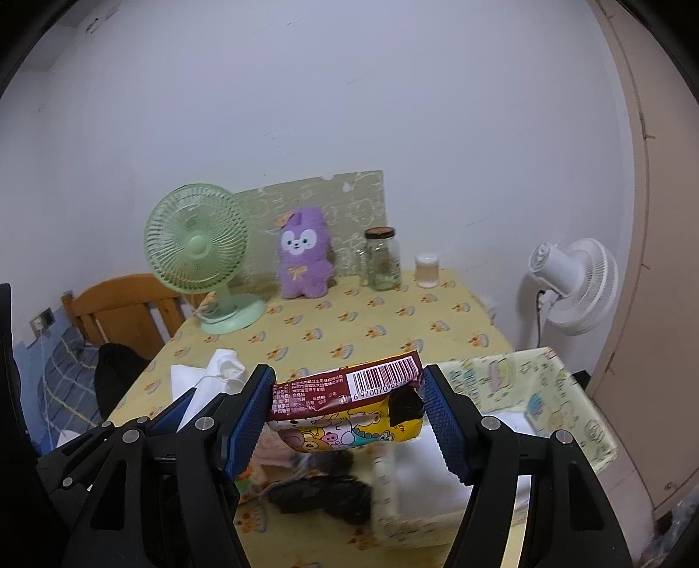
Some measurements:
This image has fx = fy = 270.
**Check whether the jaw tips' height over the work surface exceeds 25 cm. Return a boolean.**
false

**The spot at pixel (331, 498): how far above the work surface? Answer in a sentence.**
Relative to the work surface, the height of the spot at pixel (331, 498) is 2.4 cm.

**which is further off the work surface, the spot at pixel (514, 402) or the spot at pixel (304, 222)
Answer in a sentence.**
Of the spot at pixel (514, 402) and the spot at pixel (304, 222), the spot at pixel (304, 222) is higher.

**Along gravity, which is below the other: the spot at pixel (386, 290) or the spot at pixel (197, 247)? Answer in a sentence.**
Of the spot at pixel (386, 290) and the spot at pixel (197, 247), the spot at pixel (386, 290) is lower.

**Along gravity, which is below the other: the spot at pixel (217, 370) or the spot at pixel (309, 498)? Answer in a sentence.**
Of the spot at pixel (217, 370) and the spot at pixel (309, 498), the spot at pixel (309, 498) is lower.

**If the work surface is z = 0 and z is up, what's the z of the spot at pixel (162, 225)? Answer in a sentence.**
The spot at pixel (162, 225) is 26.4 cm above the work surface.

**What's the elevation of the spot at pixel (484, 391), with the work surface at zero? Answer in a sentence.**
Measured up from the work surface, the spot at pixel (484, 391) is at 5.4 cm.

